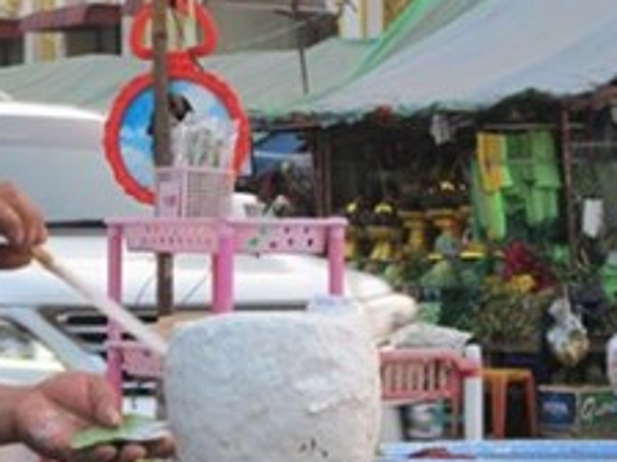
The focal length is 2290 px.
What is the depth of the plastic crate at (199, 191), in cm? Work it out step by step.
Opposite edges: (155, 191), (234, 191)
Real size ≈ 22.0 cm
Apparent size = 234 − 155 = 79 px
Distance = focal length × real size / apparent size = 2290 × 22.0 / 79 = 637.7 cm
